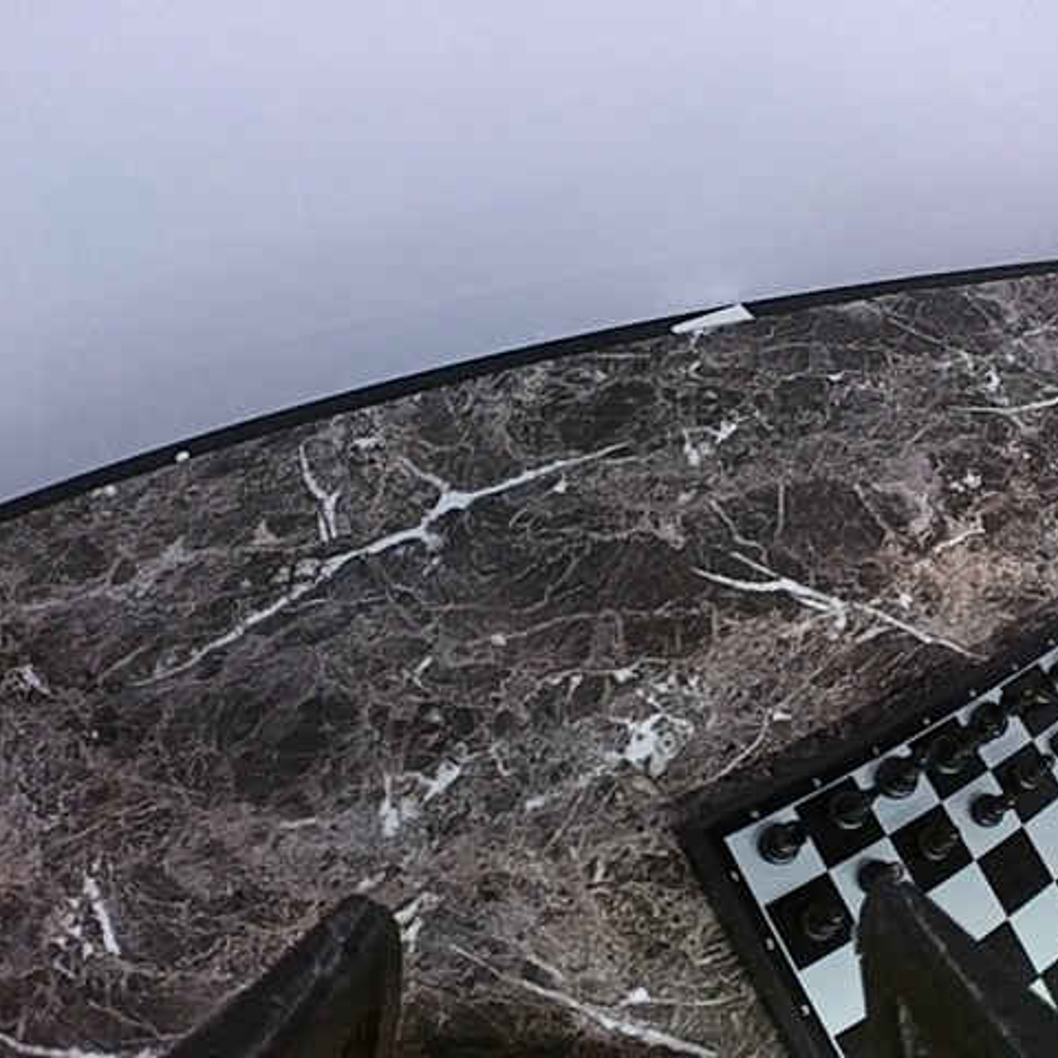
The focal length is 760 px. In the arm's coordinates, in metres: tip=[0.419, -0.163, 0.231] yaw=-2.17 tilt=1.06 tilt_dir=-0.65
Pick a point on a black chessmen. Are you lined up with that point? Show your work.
Black chessmen: pixel (781, 838)
Where the gripper would land if lowered straight down: (581, 986)
Offset right in the image ≈ 0.076 m
Offset up in the image ≈ 0.054 m
Image right, in the arm's axes = (cos(yaw), sin(yaw)) = (cos(-2.17), sin(-2.17)) = (-0.564, -0.826)
Image up, in the arm's axes = (-sin(yaw), cos(yaw)) = (0.826, -0.564)
Move = offset right * image right + offset up * image up = 0.076 * (-0.564, -0.826) + 0.054 * (0.826, -0.564) = (0.002, -0.093) m
Target = tip + move = (0.419, -0.163) + (0.002, -0.093) = (0.421, -0.256) m
Distance to move = sqrt(0.002^2 + (-0.093)^2) = 0.093 m
Lined up (within 0.02 m)? 0.093 >= 0.02, so no
